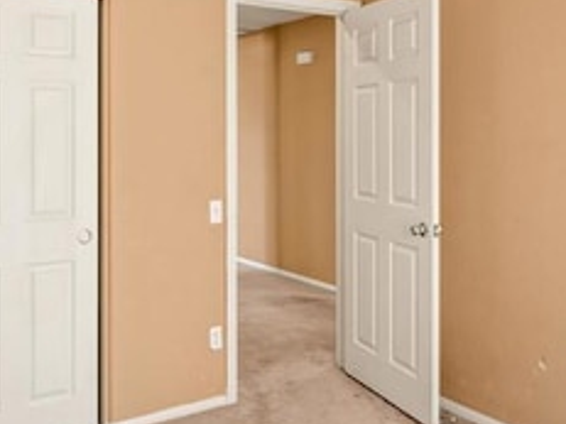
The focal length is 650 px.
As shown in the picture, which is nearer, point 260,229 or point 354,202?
point 354,202

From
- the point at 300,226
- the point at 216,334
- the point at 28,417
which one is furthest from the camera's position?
the point at 300,226

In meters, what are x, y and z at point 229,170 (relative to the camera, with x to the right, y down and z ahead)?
(-0.30, -0.23, 3.38)

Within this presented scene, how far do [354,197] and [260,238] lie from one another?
10.2ft

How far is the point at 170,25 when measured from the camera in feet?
10.2

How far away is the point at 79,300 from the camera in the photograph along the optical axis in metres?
3.00

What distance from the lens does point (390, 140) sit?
11.1 ft

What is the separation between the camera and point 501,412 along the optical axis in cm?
329

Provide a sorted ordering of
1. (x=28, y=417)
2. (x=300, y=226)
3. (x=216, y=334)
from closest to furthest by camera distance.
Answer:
(x=28, y=417) → (x=216, y=334) → (x=300, y=226)

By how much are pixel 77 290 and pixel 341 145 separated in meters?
1.73

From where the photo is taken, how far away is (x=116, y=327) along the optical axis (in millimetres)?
3062

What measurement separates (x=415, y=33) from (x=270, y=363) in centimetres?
211

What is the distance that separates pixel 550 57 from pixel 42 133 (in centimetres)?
228

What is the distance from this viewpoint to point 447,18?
3.38 m

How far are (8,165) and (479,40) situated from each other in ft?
7.58

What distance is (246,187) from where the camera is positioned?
6876mm

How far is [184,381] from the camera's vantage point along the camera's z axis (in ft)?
10.8

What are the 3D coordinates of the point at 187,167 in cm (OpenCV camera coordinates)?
(-50, -23, 322)

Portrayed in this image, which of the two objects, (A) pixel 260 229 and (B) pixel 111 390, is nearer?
(B) pixel 111 390

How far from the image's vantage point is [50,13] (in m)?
2.77

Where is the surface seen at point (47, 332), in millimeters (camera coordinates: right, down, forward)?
(-1094, 542, 2918)

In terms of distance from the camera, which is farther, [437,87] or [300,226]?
[300,226]

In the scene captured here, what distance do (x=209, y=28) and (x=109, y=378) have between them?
5.87 ft
